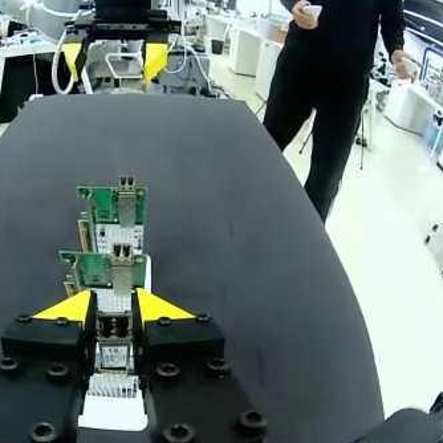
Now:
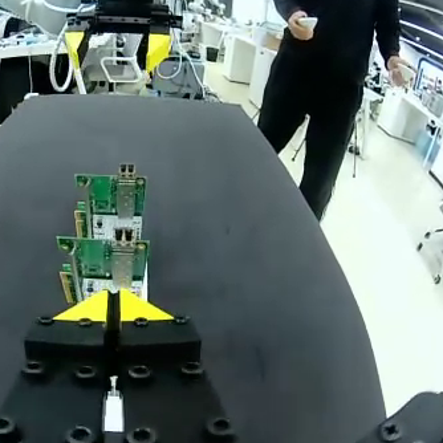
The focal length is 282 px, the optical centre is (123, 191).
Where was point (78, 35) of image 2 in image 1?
[76, 46]
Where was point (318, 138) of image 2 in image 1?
[325, 133]
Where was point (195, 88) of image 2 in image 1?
[201, 82]
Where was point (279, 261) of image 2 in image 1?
[281, 263]
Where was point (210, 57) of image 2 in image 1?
[215, 50]
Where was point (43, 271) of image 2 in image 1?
[47, 275]
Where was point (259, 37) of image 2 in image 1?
[264, 30]
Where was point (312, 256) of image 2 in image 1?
[315, 257]
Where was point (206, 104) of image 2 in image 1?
[211, 100]
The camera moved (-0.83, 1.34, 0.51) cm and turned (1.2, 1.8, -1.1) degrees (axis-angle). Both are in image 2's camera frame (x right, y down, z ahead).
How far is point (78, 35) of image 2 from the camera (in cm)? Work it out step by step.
In image 1: (76, 46)
Lens distortion: too large to triangulate
Depth: about 24.9 cm
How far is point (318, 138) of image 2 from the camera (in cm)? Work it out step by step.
In image 1: (325, 133)
Lens distortion: too large to triangulate
Depth: about 91.2 cm
